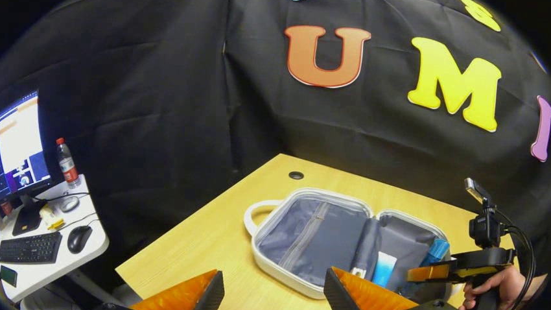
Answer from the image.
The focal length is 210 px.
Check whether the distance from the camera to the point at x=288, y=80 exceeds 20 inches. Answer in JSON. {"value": true}
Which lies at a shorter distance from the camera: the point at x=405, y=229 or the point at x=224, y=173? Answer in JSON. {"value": "point at x=405, y=229"}
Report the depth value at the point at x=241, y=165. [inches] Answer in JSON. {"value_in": 38}
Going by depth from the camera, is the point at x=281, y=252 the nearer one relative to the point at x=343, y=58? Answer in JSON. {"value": true}
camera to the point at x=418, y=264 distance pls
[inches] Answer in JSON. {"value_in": 13}
